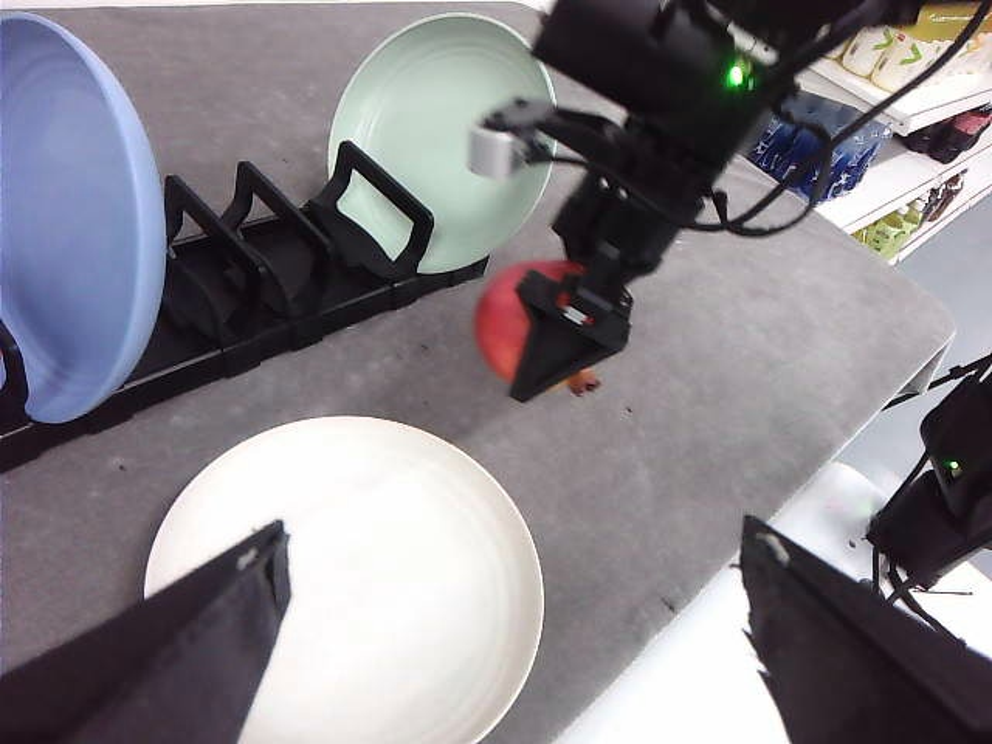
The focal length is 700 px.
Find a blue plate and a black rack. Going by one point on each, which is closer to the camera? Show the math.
Blue plate: at (81, 192), depth ≈ 37.6 cm
Black rack: at (256, 290), depth ≈ 43.5 cm
Comparison: 37.6 < 43.5
Closer to the camera: blue plate
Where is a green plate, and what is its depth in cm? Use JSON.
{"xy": [414, 99], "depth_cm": 58.6}
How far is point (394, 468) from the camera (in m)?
0.440
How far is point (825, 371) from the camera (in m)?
0.681
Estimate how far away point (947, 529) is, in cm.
48.1
